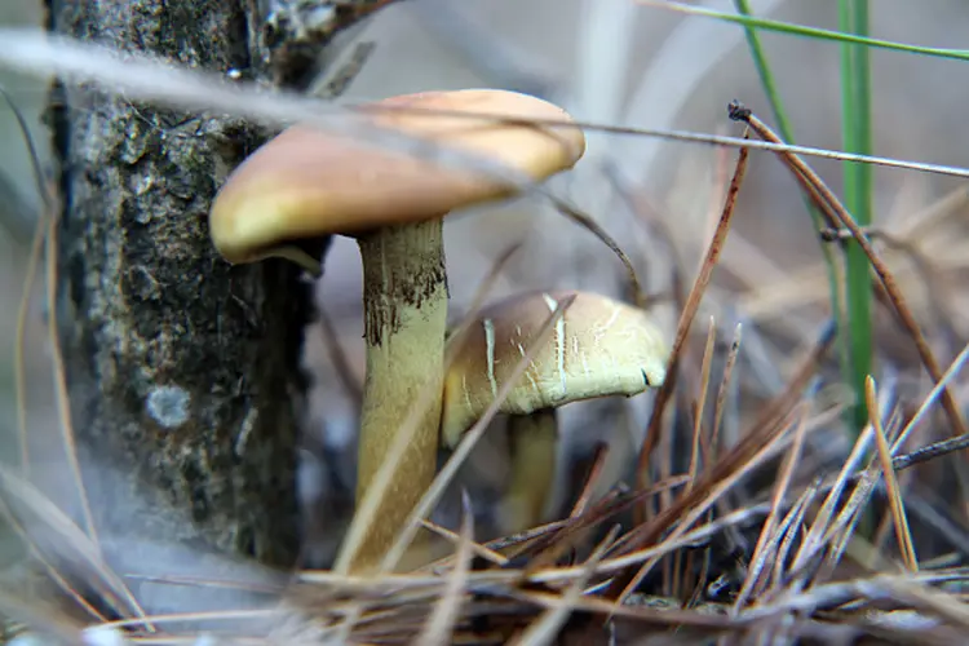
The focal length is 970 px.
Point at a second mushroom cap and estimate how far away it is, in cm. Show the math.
Pixel: (558, 363)
Edges: (445, 381), (662, 335)
Apparent size = √((662 − 445)² + (381 − 335)²) = 222 px
True size ≈ 3.2 cm
Distance = focal length × true size ÷ apparent size = 970 × 3.2 ÷ 222 = 14.0 cm
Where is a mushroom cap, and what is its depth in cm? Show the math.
Pixel: (377, 177)
Edges: (209, 218), (571, 120)
Apparent size = √((571 − 209)² + (218 − 120)²) = 375 px
True size ≈ 4.3 cm
Distance = focal length × true size ÷ apparent size = 970 × 4.3 ÷ 375 = 11.1 cm
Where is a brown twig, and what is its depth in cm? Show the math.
Pixel: (686, 319)
Edges: (636, 517), (744, 133)
Apparent size = √((744 − 636)² + (517 − 133)²) = 399 px
True size ≈ 5.9 cm
Distance = focal length × true size ÷ apparent size = 970 × 5.9 ÷ 399 = 14.3 cm
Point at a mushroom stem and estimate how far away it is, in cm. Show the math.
Pixel: (401, 370)
Edges: (372, 566), (411, 225)
Apparent size = √((411 − 372)² + (566 − 225)²) = 343 px
True size ≈ 4.9 cm
Distance = focal length × true size ÷ apparent size = 970 × 4.9 ÷ 343 = 13.9 cm
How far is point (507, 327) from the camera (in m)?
0.144
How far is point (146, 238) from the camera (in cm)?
13.6
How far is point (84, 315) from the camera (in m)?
0.142
